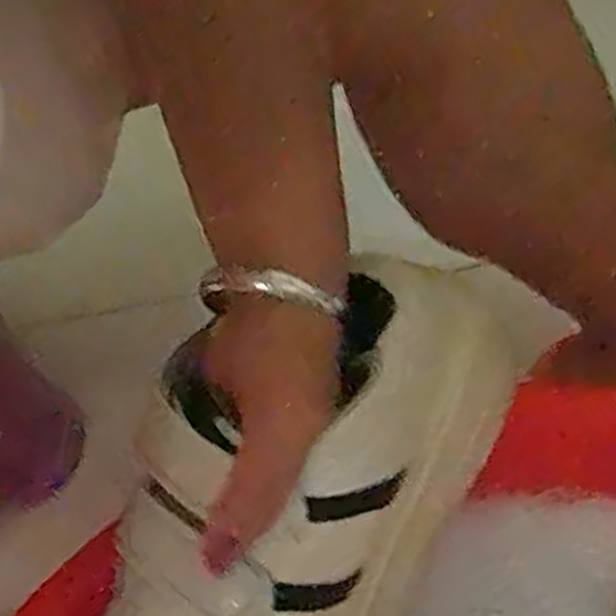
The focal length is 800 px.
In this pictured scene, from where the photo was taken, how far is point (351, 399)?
274 millimetres

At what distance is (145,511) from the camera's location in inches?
11.41

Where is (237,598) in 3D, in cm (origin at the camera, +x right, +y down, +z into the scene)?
(-2.5, 10.2, 26.6)

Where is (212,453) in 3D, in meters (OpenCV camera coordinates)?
(-0.034, 0.051, 0.273)

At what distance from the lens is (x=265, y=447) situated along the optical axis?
0.869 feet

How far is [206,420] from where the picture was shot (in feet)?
0.930

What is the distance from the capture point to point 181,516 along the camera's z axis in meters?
0.281

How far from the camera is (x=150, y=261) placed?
0.696 metres

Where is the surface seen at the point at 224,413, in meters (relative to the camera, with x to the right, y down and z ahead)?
(-0.030, 0.038, 0.280)

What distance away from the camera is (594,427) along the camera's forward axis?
16.43 inches

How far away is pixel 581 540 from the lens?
399 millimetres

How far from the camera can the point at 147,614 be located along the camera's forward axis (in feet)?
0.919
